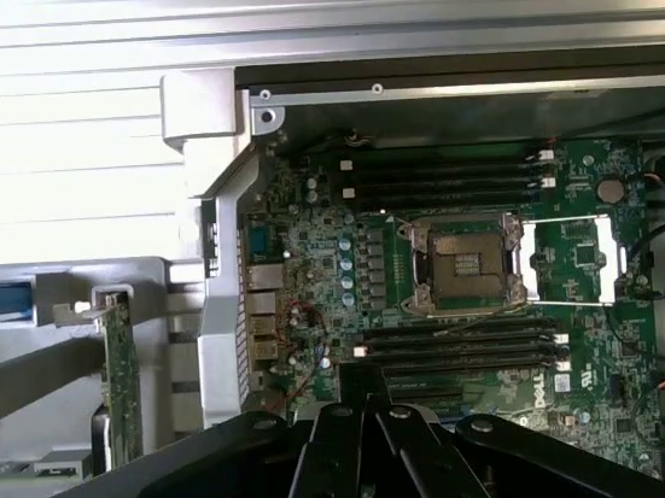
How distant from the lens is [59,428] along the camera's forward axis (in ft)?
1.198

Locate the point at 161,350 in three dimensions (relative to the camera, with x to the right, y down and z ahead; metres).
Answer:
(-0.136, 0.081, 0.374)

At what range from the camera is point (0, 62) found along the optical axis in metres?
0.376

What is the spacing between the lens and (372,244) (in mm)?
359

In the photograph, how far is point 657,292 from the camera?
35.5cm

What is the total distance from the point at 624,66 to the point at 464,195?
0.516ft

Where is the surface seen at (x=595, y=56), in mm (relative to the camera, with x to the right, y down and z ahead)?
(117, -86, 212)

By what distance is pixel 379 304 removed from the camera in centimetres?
35.6

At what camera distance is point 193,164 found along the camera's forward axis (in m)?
0.213

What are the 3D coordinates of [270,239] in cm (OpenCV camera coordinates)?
(-4.7, -0.7, 36.0)

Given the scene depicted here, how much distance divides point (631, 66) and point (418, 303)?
0.201m

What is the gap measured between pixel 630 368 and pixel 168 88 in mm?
377

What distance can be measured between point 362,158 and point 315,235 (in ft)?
0.223

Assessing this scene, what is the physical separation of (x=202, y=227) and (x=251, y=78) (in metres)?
0.072

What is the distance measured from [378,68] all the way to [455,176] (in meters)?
0.168

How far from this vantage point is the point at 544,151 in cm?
34.9

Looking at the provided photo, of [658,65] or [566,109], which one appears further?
[566,109]

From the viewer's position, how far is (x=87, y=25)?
1.235 ft

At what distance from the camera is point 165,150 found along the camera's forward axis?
0.376m

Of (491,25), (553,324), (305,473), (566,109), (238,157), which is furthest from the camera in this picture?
(491,25)

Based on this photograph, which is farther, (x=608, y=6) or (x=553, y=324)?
(x=608, y=6)

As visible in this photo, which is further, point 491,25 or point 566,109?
point 491,25

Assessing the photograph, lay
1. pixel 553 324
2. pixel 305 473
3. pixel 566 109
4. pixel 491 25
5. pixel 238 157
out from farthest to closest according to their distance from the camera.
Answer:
pixel 491 25 → pixel 553 324 → pixel 566 109 → pixel 238 157 → pixel 305 473
